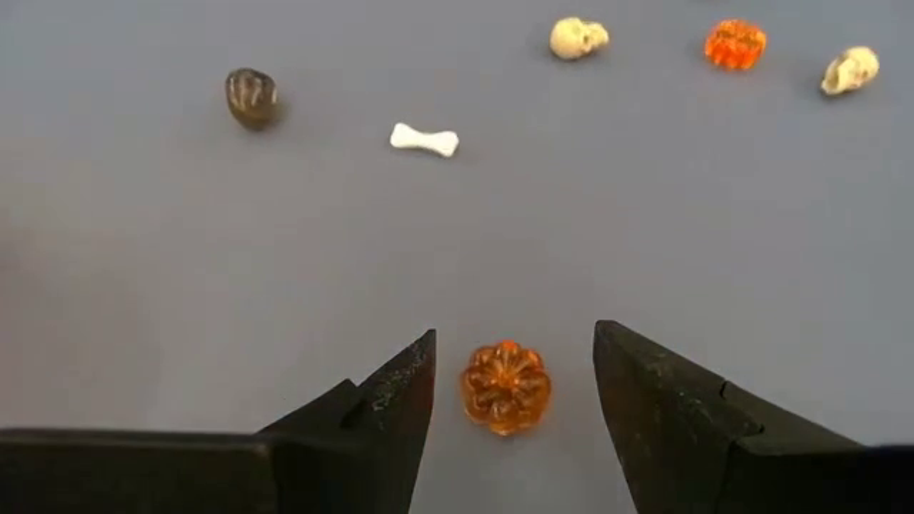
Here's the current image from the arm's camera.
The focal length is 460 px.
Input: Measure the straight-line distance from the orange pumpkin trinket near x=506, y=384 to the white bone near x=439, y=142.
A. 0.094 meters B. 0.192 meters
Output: A
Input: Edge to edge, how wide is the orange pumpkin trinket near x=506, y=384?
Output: 0.021 meters
